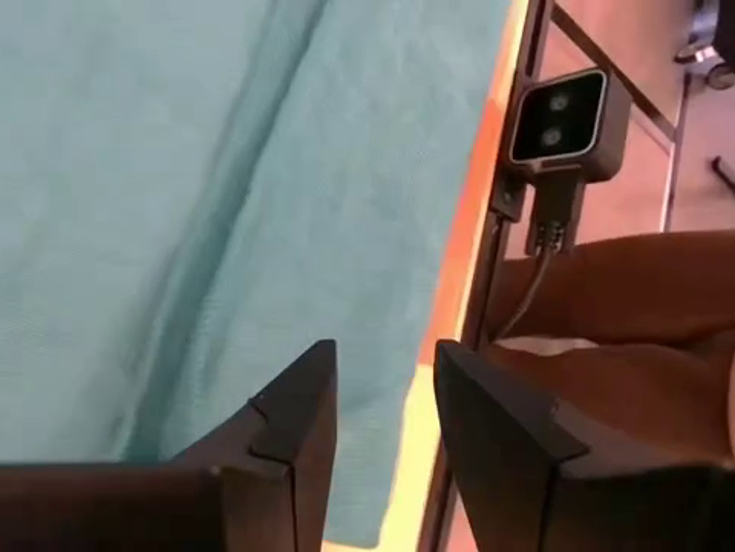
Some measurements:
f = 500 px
**The spot at pixel [124, 220] from the spot at pixel [535, 135], distance (cm)?**
around 19.3 centimeters

**Kindly provide the distance between the spot at pixel [604, 155] and the spot at pixel [169, 273]. Answer in cm.**
around 19.3 centimeters

**distance camera the spot at pixel [535, 135]
Answer in cm.**
around 24.9 centimeters

**What distance is the spot at pixel [604, 155] from the camera at (cm)?**
around 22.9 centimeters

**What is the distance between the camera and the spot at pixel [411, 474] (cm)?**
around 22.7 centimeters

